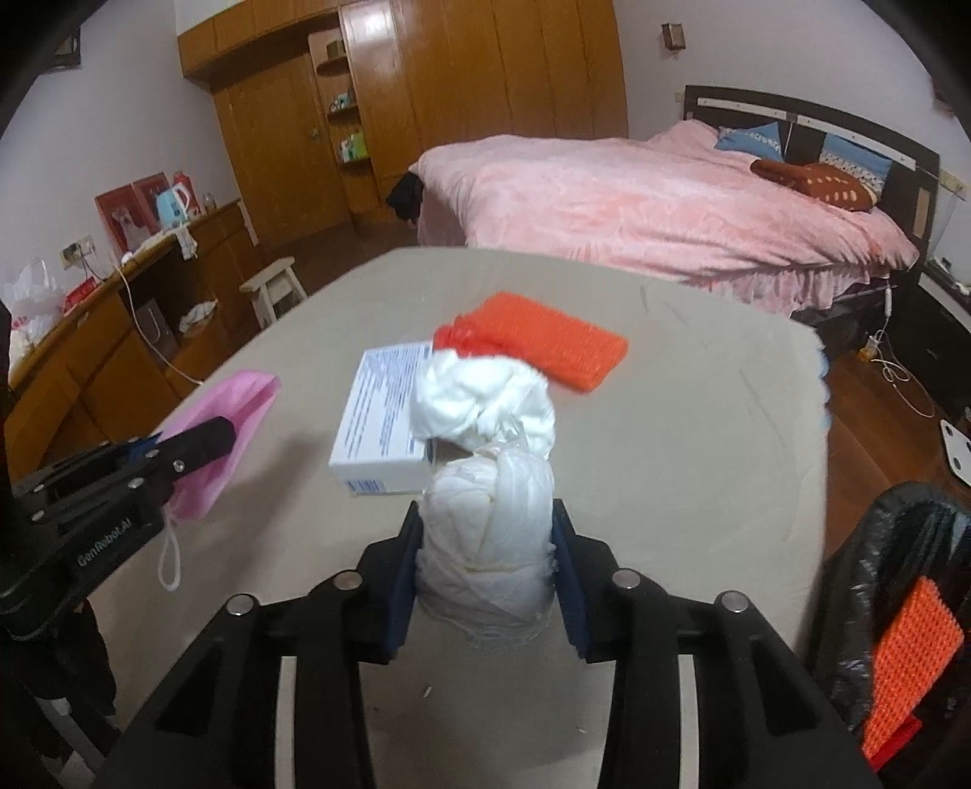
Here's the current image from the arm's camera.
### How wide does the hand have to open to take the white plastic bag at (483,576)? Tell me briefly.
Somewhere near 0.033 m.

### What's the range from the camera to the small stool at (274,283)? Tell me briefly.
About 1.550 m from the camera.

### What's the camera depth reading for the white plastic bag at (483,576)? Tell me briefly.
It's 0.082 m away.

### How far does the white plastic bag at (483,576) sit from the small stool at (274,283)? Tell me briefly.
Estimated: 1.925 m.

